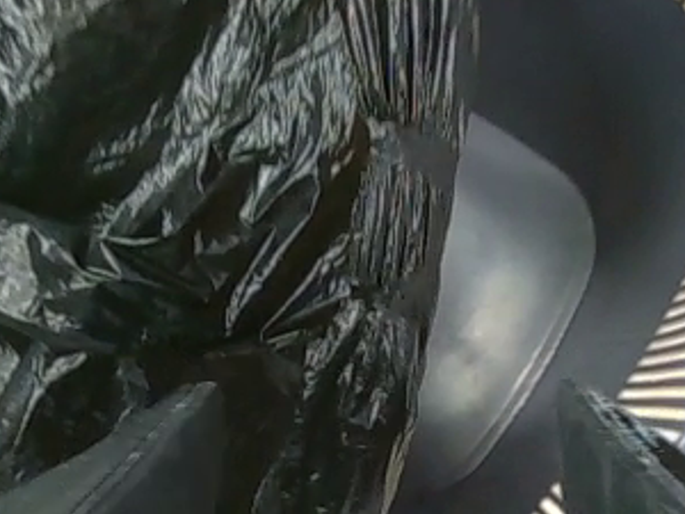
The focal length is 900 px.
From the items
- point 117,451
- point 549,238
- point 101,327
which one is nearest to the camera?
point 117,451

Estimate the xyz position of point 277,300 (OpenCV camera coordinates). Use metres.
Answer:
(-0.011, 0.008, 0.162)

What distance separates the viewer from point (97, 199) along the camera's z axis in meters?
0.165

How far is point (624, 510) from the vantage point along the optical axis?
0.333 feet

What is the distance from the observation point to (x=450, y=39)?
0.172 m

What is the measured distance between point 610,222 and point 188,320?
0.309 m

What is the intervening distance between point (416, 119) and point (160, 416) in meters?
0.074

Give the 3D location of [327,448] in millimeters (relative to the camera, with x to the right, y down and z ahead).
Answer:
(-3, 35, 165)

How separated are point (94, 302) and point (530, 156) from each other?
1.140 ft

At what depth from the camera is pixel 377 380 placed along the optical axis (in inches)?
6.60

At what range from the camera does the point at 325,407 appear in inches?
6.48

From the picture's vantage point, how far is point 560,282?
0.456 meters

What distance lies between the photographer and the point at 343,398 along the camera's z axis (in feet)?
0.542

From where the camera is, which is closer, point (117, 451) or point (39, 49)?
point (117, 451)

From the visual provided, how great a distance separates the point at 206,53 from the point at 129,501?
0.090 m

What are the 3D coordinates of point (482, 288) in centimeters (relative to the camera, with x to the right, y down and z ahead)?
(7.3, 1.7, 46.1)

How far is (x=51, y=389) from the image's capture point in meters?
0.159

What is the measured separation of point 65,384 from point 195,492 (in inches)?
1.71

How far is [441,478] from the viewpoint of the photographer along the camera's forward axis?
0.443m

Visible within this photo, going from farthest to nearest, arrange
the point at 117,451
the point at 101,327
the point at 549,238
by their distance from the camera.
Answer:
the point at 549,238 → the point at 101,327 → the point at 117,451

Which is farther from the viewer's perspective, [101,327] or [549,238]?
[549,238]

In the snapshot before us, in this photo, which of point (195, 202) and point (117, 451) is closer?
point (117, 451)

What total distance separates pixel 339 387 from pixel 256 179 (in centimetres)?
4.0
